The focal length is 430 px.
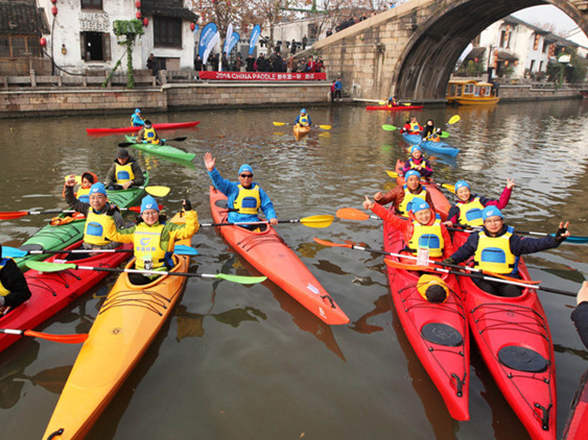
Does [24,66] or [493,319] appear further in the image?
[24,66]

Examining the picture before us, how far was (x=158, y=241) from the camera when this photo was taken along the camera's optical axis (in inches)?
228

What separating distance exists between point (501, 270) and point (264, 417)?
3614mm

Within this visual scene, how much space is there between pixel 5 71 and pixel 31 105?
4233mm

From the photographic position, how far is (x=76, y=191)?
28.7 feet

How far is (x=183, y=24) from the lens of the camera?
29480 mm

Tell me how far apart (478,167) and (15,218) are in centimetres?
1421

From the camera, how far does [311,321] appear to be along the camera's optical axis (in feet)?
19.9

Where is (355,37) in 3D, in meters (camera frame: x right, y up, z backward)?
(4.81, 14.82, -34.45)

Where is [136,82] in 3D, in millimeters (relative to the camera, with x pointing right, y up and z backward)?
(-9919, 8614, -25266)

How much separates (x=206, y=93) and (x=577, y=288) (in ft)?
80.2

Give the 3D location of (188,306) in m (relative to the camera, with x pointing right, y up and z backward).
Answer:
(-1.56, -1.24, -6.22)

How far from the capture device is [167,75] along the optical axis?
26.6 meters

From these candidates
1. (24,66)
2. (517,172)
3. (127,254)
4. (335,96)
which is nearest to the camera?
(127,254)

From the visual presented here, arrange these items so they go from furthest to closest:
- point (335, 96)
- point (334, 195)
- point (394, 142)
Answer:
point (335, 96) > point (394, 142) > point (334, 195)

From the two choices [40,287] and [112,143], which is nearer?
[40,287]

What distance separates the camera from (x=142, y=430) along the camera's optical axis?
4.15 metres

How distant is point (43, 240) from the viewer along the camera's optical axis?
6.51 metres

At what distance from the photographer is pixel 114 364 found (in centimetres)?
428

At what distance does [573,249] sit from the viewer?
349 inches

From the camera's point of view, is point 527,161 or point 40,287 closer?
point 40,287

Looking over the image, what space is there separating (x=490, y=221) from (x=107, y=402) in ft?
16.6

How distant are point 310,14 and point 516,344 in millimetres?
51359
